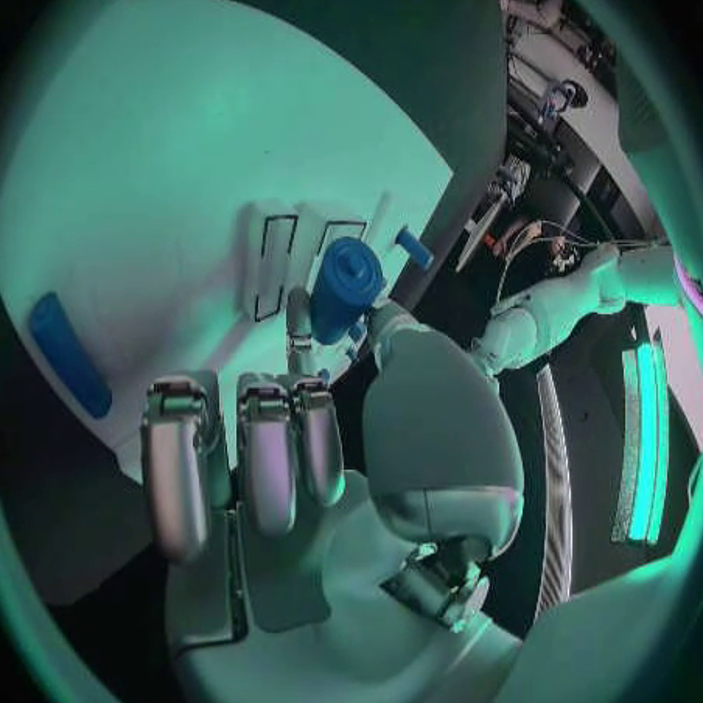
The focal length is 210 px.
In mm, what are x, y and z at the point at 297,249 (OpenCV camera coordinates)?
(-29, -45, 107)

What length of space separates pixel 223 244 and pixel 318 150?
0.202ft

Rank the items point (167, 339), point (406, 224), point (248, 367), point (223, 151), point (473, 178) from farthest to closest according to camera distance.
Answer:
point (473, 178) > point (406, 224) > point (248, 367) > point (167, 339) > point (223, 151)

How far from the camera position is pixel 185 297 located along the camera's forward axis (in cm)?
8.2

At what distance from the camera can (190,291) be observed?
0.083 m

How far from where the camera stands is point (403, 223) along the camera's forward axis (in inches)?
8.36

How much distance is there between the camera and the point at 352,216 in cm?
12.0

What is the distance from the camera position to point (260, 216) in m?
0.082

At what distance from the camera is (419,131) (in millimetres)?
132

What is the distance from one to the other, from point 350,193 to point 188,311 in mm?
115

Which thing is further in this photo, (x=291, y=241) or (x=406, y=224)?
(x=406, y=224)

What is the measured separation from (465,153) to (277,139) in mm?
301

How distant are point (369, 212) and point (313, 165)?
0.071 metres

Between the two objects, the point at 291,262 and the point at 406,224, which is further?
the point at 406,224

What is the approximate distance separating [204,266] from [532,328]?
47.0cm

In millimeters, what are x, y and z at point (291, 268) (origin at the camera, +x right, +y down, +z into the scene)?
(-34, -38, 113)

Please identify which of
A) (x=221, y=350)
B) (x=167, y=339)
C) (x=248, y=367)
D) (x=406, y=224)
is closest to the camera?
(x=167, y=339)

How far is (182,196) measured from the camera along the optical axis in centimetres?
5.6

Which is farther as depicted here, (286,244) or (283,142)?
(286,244)

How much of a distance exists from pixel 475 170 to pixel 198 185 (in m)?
0.451

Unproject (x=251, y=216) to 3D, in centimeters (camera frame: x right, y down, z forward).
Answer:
(-4.7, -5.2, 8.5)

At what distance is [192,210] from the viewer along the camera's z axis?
2.45 inches

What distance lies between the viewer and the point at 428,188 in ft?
0.685
